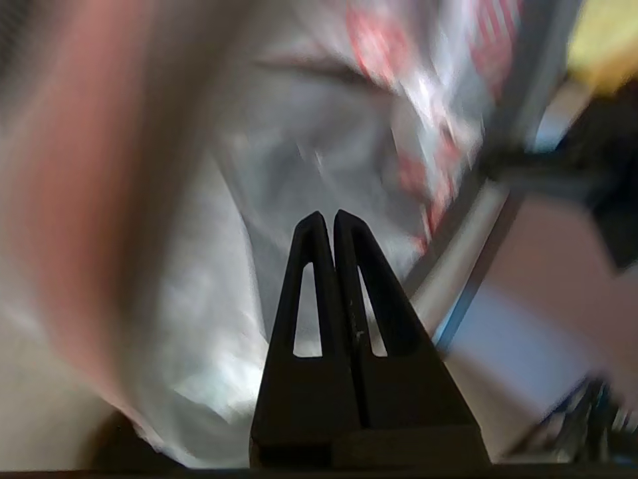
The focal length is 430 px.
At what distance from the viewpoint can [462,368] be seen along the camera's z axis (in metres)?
1.468

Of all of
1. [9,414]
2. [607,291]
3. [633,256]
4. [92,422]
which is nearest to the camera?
[633,256]

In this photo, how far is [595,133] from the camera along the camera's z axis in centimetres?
25.0

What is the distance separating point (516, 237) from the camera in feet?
4.128

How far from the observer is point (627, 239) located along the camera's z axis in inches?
9.68

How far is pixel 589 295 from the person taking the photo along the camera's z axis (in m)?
1.154

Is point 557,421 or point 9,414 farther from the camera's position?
point 557,421

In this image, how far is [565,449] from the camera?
0.544 meters

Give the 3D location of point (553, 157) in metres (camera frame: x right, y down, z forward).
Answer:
(0.135, -0.048, 0.258)

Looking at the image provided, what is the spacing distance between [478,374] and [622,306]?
495 millimetres

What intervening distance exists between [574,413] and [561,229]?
2.291 feet

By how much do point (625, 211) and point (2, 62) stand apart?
0.415 meters

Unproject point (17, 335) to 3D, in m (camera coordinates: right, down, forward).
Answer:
(-0.309, 0.098, 0.417)

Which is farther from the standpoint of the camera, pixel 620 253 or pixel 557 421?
pixel 557 421

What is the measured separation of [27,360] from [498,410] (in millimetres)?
1294

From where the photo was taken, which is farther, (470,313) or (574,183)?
(470,313)

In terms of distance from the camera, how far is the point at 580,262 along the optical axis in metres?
1.152

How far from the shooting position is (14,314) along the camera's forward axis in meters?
0.403

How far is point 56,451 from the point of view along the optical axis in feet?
1.766

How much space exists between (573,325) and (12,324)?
127.5cm

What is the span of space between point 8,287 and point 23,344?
80mm

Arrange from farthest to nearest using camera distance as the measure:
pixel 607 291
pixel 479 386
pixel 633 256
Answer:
1. pixel 479 386
2. pixel 607 291
3. pixel 633 256

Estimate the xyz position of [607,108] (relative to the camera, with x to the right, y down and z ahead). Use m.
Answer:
(0.162, -0.074, 0.253)
